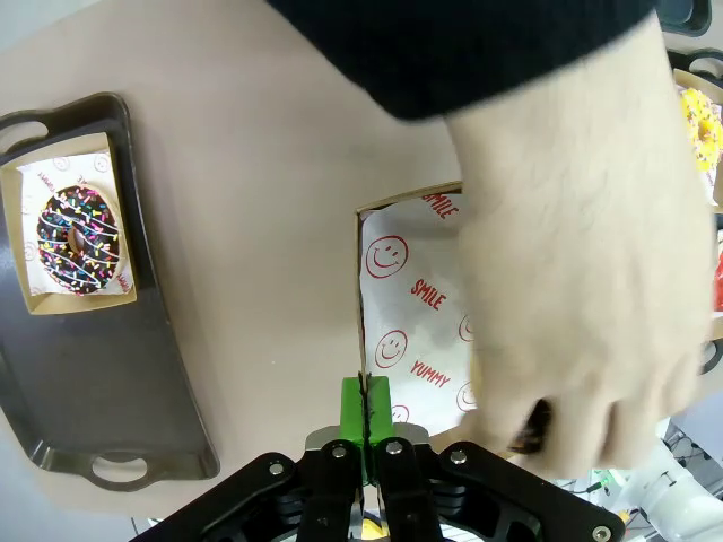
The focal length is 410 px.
For this image, determine the depth of pixel (249, 494). Report lengths in cm. Just the number.
9.0
For this image, determine the depth of pixel (221, 313). Report lengths in cm. Just the number.
35.4
Please report the distance between the lens and pixel (400, 168). Report lengths in cm. Just the number.
33.3
depth from camera for pixel (397, 457)
Report lengths in cm. Just the number.
9.9
